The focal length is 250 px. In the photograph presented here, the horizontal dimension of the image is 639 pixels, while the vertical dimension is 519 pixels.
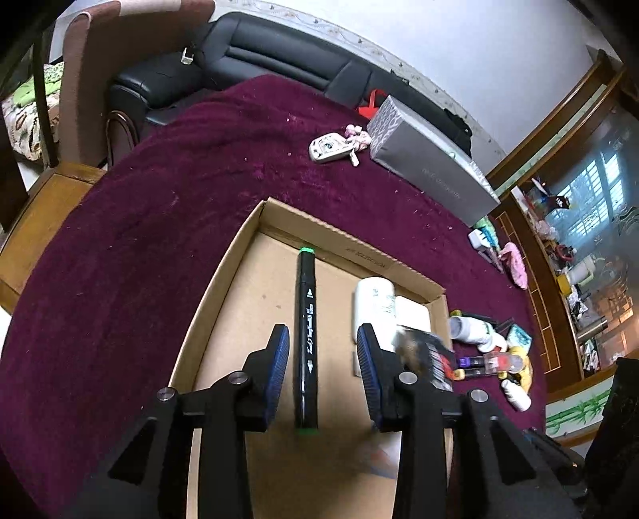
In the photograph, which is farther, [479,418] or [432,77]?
[432,77]

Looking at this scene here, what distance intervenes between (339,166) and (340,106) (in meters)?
0.275

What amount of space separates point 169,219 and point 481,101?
1.957 m

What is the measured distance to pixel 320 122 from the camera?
386 mm

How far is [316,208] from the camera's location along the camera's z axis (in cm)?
26.4

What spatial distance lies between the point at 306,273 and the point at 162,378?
130 mm

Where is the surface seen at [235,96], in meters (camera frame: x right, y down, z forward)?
(-0.136, -0.270, 0.301)

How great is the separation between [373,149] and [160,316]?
41.4 cm

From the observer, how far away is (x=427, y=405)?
61mm

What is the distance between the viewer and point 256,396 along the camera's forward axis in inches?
2.75

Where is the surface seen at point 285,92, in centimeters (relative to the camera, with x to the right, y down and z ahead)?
(-7.3, -35.7, 40.2)

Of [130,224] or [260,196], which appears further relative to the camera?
[260,196]

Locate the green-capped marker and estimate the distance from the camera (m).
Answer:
(306,339), 0.159 m

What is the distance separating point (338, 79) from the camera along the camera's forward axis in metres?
1.054

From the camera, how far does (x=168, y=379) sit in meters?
0.118

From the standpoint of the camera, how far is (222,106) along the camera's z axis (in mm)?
270

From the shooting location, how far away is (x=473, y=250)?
440mm

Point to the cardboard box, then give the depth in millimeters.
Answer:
(224, 304), 163 millimeters

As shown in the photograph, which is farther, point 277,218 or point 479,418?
point 277,218
